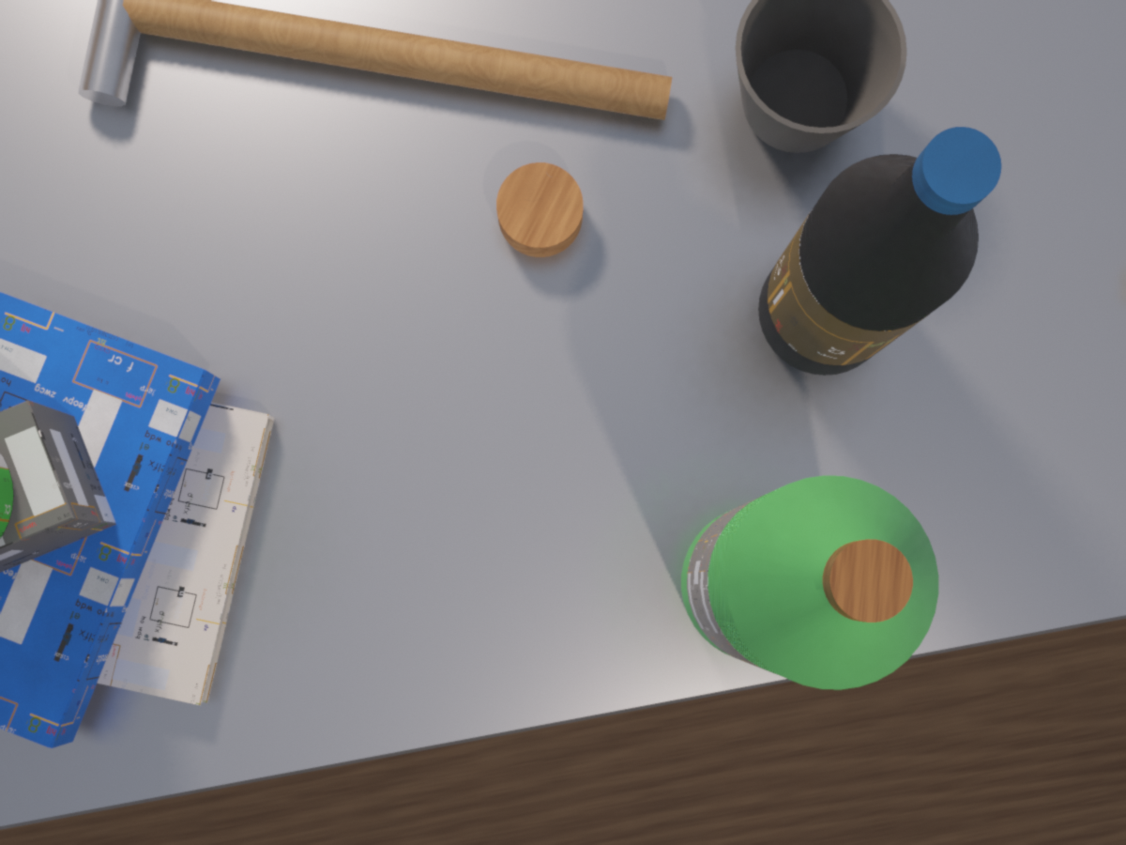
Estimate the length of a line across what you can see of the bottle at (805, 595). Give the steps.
Physical size ≈ 8.6 cm
Endpoints: (775, 674), (853, 477)
Size in the image = √((853 - 775)² + (674 - 477)²) = 212 px
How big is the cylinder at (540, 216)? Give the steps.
Physical size ≈ 5.3 cm
Endpoints: (540, 162), (540, 256)
Size in the image = 256 - 162 = 94 px
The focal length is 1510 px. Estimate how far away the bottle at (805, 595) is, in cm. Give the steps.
Distance = focal length · physical size / size in the image = 1510 · 8.6 / 212 = 61.3 cm
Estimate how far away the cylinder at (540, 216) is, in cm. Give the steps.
Distance = focal length · physical size / size in the image = 1510 · 5.3 / 94 = 85.1 cm
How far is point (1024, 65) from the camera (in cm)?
88.9
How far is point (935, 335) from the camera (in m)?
0.871
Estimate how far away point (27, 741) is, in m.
0.845
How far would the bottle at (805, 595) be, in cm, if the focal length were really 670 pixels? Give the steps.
Distance = focal length · physical size / size in the image = 670 · 8.6 / 212 = 27.2 cm
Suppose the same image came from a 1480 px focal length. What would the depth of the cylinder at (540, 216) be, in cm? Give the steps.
Distance = focal length · physical size / size in the image = 1480 · 5.3 / 94 = 83.4 cm
